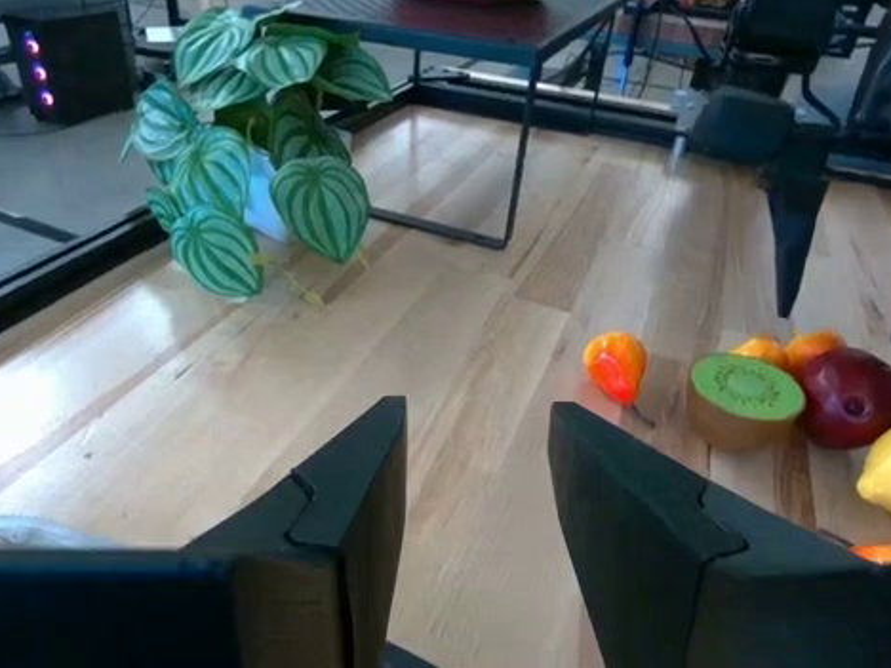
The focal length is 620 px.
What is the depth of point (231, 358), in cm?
32.9
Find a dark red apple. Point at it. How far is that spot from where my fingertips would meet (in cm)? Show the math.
Where the fingertips would meet: pixel (482, 439), depth ≈ 11.0 cm
Dark red apple: pixel (850, 381), depth ≈ 28.1 cm
Forward = object depth − fingertip depth = 28.1 − 11.0 = 17.1 cm
Right of the fingertips ≈ 18.5 cm
Down from the fingertips ≈ 0.4 cm
Straight-line distance = √(forward² + right² + down²) = √(17.1² + 18.5² + 0.4²) = 25.2 cm
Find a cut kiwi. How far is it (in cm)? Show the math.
Location: (745, 394)
Opposite edges: (688, 402), (804, 402)
Apparent size = 804 − 688 = 116 px
Actual size ≈ 5.0 cm
Depth = focal length × actual size ÷ apparent size = 620 × 5.0 ÷ 116 = 26.7 cm
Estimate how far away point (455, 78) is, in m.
0.77
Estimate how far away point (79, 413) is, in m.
0.29
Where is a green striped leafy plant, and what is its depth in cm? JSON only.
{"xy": [261, 65], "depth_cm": 36.1}
